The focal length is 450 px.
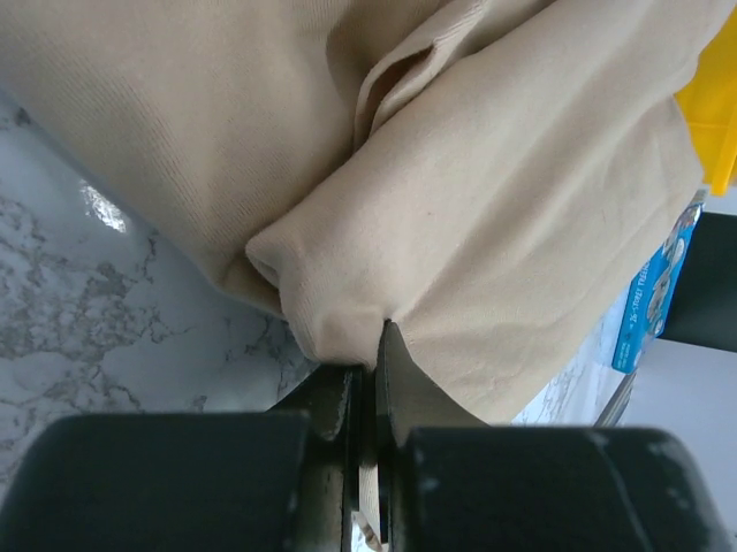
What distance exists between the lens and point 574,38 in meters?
0.14

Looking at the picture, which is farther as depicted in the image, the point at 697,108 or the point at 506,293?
the point at 697,108

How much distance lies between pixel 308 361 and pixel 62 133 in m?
0.09

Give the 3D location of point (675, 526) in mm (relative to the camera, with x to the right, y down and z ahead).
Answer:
(19, 16, 29)

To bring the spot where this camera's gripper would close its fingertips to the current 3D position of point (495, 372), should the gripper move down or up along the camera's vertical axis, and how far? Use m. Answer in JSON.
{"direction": "down", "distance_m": 0.021}

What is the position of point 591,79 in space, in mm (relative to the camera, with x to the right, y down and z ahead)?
(80, -74, 166)

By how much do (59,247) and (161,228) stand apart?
18 mm

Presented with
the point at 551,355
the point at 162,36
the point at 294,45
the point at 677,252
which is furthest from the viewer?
the point at 677,252

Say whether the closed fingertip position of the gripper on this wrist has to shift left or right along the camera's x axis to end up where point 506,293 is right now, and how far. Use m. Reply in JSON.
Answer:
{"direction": "right", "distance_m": 0.054}

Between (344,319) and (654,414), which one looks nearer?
(344,319)

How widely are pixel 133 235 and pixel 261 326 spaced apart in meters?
0.04

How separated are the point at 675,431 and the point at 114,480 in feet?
3.13

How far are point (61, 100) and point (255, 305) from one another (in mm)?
58

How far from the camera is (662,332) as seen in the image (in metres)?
0.66

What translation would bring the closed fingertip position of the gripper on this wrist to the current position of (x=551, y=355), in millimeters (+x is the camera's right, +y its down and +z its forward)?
(84, 18, 62)

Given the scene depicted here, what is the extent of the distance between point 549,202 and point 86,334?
15.8 centimetres

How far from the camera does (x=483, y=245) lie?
165 mm

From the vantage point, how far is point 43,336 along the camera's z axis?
8.5 cm

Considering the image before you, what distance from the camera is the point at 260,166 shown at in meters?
0.10

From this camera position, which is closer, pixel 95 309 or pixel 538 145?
pixel 95 309

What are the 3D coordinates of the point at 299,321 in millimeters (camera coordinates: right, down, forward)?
(-17, 10, 104)

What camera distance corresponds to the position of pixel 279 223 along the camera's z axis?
0.10 m

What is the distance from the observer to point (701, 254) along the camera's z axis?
58.9 cm

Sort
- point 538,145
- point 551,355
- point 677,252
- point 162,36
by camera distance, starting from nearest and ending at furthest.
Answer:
1. point 162,36
2. point 538,145
3. point 551,355
4. point 677,252

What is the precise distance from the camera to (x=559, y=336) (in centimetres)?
21.3

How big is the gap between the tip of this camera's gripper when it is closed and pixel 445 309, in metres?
0.03

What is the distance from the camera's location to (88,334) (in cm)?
9.1
